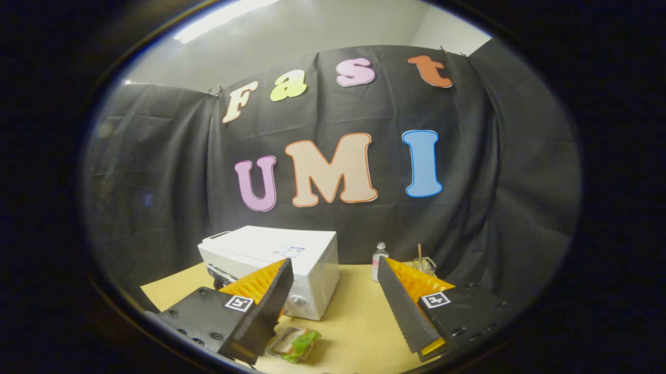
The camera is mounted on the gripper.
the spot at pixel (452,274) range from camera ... 59.5 cm
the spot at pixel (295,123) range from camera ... 68.2 cm
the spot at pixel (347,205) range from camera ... 65.3 cm
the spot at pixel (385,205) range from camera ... 62.1 cm
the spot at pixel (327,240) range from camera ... 48.8 cm
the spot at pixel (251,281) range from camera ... 9.6 cm
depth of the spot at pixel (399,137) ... 58.2 cm
